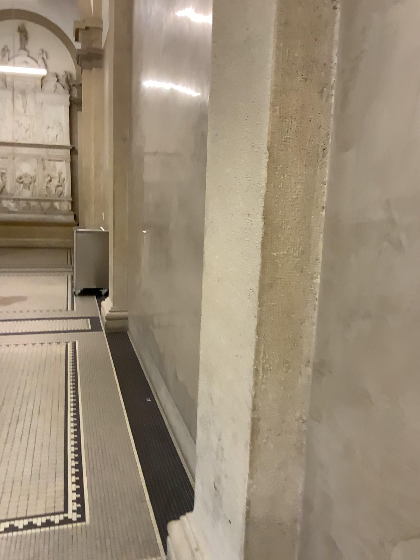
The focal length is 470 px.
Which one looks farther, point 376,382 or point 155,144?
point 155,144

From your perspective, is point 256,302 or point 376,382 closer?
point 376,382

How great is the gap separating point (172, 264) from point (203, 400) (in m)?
1.41

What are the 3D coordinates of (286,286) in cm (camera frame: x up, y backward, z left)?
(-2, -124, -20)

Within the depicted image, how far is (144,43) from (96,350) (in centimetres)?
288

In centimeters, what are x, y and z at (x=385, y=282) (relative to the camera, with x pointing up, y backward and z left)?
(-1, -100, -37)

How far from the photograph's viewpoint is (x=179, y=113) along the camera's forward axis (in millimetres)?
2775

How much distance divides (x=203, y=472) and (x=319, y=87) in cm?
134

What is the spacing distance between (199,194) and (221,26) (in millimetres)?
951

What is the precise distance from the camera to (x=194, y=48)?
2365 millimetres

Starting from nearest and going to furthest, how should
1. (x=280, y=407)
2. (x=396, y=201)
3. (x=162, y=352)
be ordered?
(x=396, y=201)
(x=280, y=407)
(x=162, y=352)

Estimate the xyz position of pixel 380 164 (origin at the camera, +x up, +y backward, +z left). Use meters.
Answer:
(0.25, -1.00, -0.36)

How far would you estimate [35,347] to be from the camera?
4.59 m

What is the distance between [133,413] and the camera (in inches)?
130

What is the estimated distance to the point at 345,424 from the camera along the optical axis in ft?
3.73

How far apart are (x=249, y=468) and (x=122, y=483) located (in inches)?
56.8

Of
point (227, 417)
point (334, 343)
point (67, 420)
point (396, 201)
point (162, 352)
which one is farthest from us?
point (162, 352)

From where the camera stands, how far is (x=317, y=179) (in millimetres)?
1218

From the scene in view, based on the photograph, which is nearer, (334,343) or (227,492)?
(334,343)

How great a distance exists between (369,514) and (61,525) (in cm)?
165

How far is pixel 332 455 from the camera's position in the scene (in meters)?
1.19

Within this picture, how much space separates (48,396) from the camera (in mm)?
3543

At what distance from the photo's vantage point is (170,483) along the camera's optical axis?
2.49m
